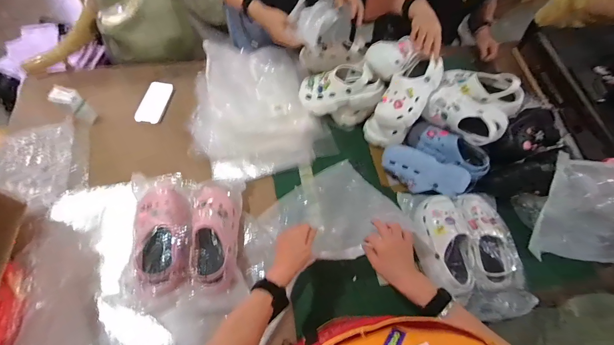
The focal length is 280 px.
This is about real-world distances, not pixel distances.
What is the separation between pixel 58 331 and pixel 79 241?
0.619 ft

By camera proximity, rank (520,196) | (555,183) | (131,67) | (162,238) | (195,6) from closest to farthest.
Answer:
(162,238) < (555,183) < (520,196) < (131,67) < (195,6)

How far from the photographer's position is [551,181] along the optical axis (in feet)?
2.51

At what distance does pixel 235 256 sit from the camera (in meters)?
0.70

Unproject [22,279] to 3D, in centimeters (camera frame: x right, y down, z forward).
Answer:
(-62.0, 23.3, 60.0)

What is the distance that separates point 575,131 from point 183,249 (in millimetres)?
1576

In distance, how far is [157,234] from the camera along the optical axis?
0.62 m

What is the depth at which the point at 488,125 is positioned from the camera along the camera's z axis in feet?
2.55

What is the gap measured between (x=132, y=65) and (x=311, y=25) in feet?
2.50

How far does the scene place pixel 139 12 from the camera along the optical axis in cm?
93.5

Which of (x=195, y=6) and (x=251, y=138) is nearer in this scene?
(x=251, y=138)

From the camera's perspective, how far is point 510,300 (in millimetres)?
679

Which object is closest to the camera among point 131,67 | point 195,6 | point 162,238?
point 162,238

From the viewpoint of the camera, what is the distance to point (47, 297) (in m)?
0.61

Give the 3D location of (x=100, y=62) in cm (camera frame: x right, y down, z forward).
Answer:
(-91.7, -49.0, 122.6)

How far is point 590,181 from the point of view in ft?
2.48

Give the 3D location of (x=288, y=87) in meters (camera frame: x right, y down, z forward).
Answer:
(-0.065, -0.298, 0.962)

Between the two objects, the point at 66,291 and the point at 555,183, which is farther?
the point at 555,183

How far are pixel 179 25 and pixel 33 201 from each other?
2.483 ft

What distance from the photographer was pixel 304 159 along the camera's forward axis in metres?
0.86

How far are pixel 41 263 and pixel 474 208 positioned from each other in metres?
1.08

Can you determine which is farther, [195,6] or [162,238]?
[195,6]

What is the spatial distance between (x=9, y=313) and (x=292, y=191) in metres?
0.67
